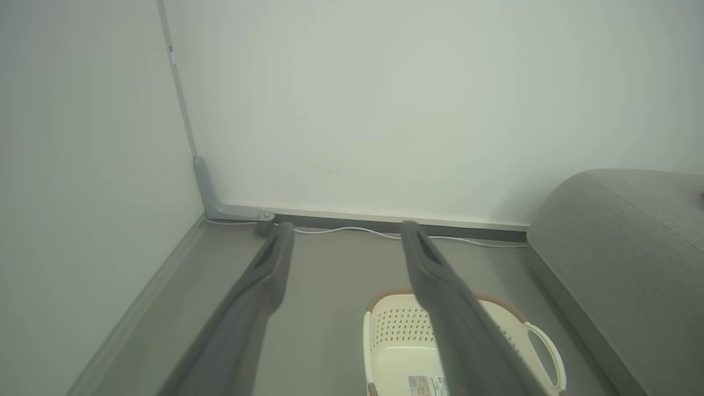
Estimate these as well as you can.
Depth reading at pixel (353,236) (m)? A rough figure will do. 0.88
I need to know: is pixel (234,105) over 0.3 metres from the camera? yep
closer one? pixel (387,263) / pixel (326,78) pixel (326,78)
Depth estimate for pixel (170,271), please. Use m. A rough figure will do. 0.69
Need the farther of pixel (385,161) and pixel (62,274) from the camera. pixel (385,161)
